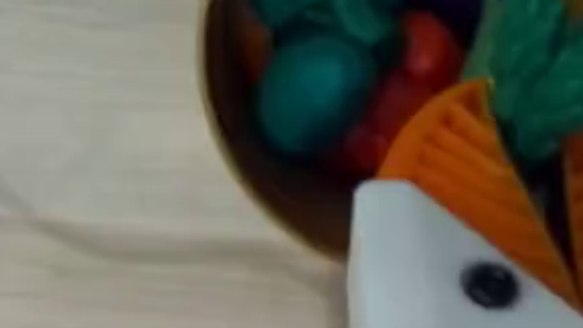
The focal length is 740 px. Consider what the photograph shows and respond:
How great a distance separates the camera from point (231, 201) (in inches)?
13.20

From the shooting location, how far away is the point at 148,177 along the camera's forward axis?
33.4cm

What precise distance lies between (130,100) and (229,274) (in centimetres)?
9.0

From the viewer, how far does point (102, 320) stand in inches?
13.55

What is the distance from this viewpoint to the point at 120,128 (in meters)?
0.331

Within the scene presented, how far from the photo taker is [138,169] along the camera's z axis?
13.14 inches

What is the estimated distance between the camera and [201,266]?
340mm

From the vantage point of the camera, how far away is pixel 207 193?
1.099 ft

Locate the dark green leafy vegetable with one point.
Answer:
(569,49)

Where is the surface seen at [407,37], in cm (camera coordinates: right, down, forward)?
(4.4, -4.7, 27.1)

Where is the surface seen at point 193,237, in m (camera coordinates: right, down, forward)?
(-0.044, 0.033, 0.338)

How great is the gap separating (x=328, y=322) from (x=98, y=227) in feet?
0.372

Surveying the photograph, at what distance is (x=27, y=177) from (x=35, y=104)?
3.3 cm

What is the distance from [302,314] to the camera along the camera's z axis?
13.49 inches
